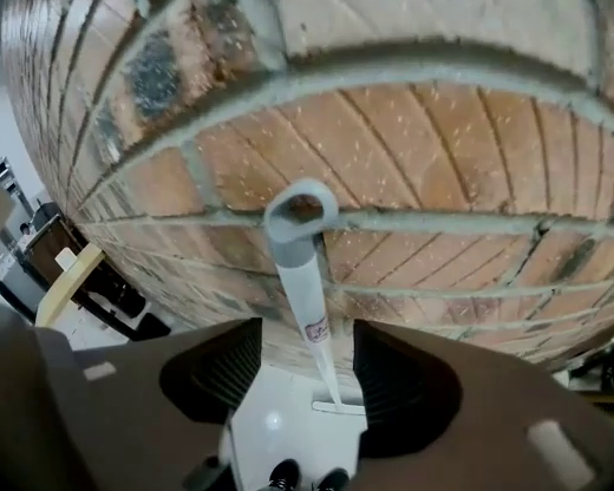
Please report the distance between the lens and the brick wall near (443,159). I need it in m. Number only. 0.049
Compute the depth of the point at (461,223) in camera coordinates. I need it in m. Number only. 0.063
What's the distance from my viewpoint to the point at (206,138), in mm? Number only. 70
